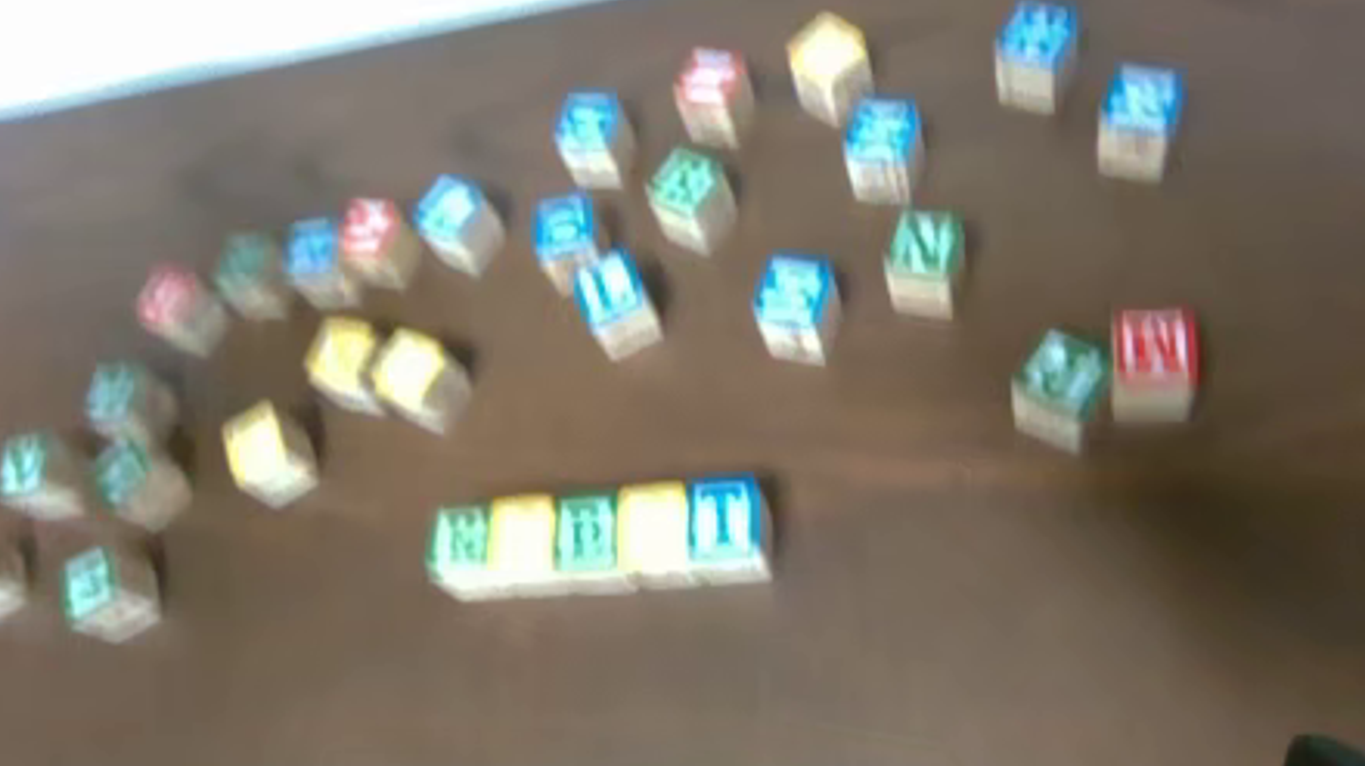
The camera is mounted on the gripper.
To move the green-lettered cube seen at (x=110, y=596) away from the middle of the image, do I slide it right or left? left
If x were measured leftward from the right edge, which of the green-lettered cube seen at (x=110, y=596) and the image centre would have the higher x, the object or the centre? the object
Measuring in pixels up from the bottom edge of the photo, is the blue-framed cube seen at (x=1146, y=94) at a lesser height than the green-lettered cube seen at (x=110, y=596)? no
